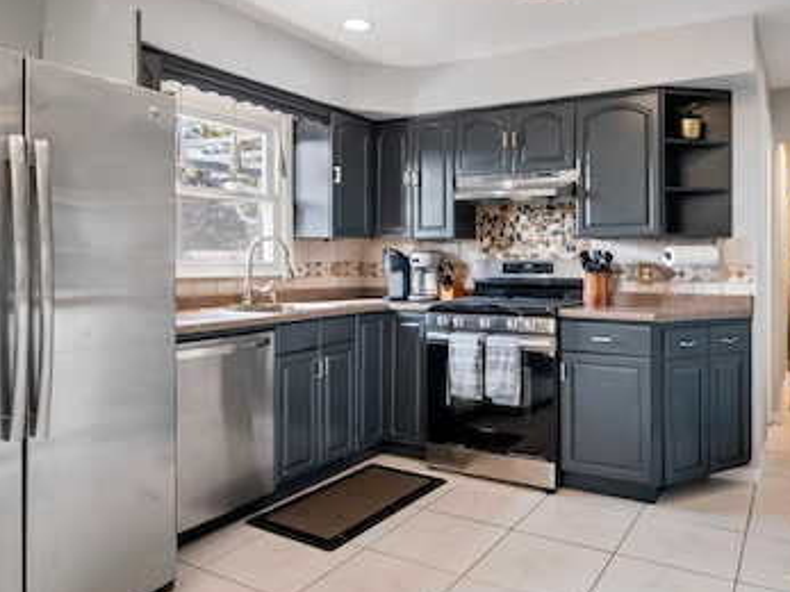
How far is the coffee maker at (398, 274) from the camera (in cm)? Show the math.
Edge pixels: (396, 248), (396, 301)
Actual size ~ 32.9 cm
Size in pixels = 301 - 248 = 53 px
Focal length ~ 620 px
Distance from the camera = focal length * actual size / size in pixels = 620 * 32.9 / 53 = 384.9 cm
